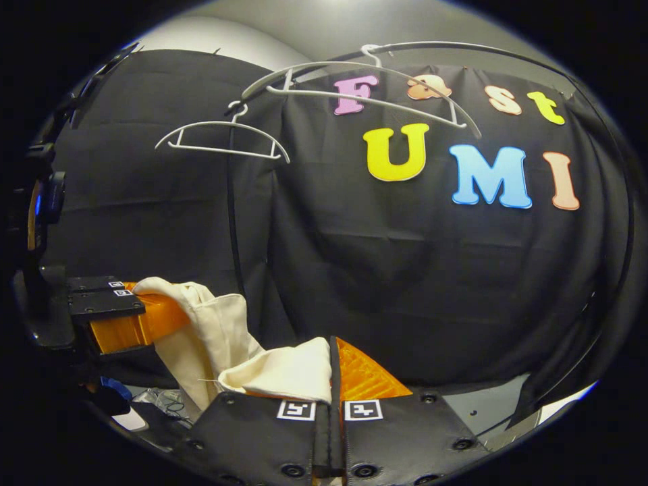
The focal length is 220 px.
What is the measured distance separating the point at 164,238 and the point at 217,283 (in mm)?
326

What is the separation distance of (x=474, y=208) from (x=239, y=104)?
89.0 centimetres

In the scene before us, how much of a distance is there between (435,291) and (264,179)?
1011 millimetres

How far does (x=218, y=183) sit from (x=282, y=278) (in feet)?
1.99

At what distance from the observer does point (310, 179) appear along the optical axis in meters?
1.03

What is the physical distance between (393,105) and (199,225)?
2.754 feet

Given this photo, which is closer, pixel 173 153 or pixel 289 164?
pixel 173 153

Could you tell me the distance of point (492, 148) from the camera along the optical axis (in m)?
0.60

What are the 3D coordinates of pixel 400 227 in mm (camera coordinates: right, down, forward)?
(313, -75, 839)

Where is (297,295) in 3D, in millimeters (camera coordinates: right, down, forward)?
(-132, 296, 1028)

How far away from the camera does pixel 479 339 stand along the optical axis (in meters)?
0.66

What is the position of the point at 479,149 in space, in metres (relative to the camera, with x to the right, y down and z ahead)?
(0.638, -0.445, 0.640)

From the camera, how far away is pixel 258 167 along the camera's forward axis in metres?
1.02

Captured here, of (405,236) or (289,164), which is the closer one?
(405,236)

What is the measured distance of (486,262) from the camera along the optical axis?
66.3cm

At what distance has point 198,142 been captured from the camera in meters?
0.73

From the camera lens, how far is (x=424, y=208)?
789 mm

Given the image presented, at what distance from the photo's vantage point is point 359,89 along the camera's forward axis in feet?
2.88

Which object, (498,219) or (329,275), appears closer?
(498,219)

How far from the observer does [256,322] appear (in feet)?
3.60

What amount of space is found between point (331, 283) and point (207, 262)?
564mm
